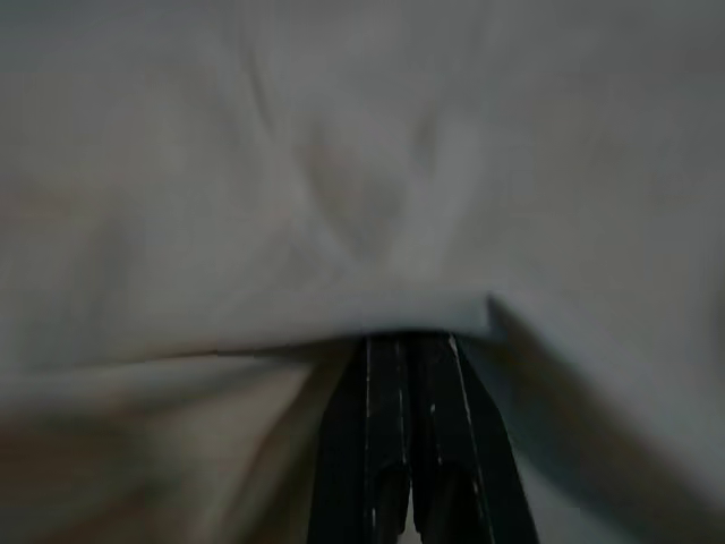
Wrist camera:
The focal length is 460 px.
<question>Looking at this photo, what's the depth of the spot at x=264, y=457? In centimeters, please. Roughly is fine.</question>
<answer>The camera is 9 cm from the spot at x=264, y=457.</answer>
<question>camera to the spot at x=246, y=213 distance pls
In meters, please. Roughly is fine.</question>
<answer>Depth: 0.11 m.</answer>
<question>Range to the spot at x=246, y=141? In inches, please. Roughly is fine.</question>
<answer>It's about 5 in away.</answer>
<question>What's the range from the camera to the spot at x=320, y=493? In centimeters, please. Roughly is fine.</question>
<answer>The camera is 6 cm from the spot at x=320, y=493.</answer>
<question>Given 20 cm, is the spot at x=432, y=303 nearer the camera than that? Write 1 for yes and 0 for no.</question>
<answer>1</answer>
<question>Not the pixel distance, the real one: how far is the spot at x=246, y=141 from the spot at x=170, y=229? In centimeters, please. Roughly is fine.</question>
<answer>Straight line: 3 cm.</answer>
